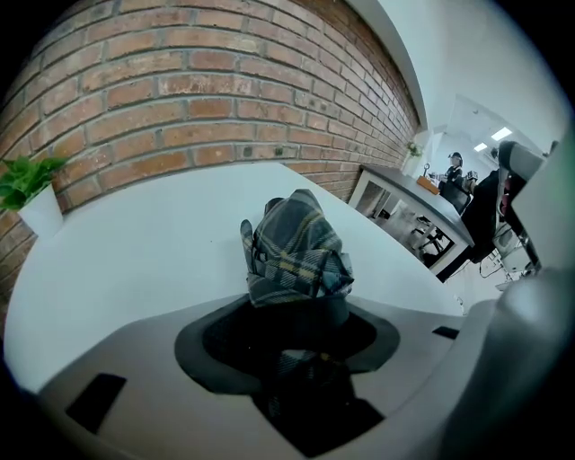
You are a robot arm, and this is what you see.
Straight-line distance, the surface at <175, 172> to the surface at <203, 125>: 14.5 cm.
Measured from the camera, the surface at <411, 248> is 141.3 cm away.
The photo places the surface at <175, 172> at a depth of 29.2 cm.
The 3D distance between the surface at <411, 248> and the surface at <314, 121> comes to 193.0 cm.
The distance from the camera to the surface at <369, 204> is 147.4 cm.
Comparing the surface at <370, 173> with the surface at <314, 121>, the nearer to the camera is the surface at <314, 121>.
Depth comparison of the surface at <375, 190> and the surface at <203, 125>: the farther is the surface at <375, 190>.
